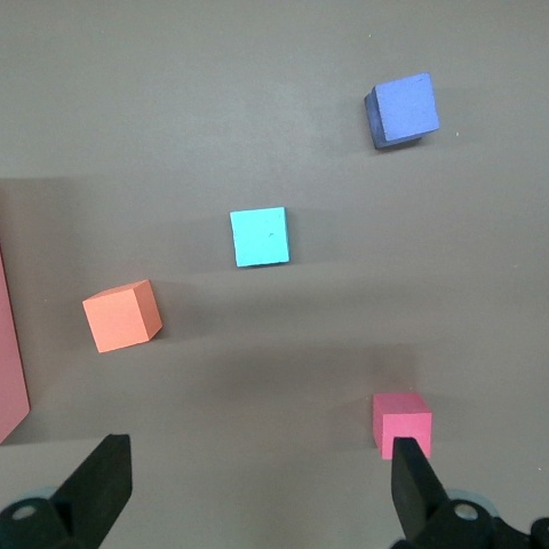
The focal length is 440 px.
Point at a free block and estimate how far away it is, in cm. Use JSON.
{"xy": [400, 105], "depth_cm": 45.7}
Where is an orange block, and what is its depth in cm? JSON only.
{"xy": [124, 317], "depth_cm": 49.1}
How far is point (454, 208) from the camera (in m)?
0.539
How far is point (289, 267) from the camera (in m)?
0.547
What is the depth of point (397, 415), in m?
0.522
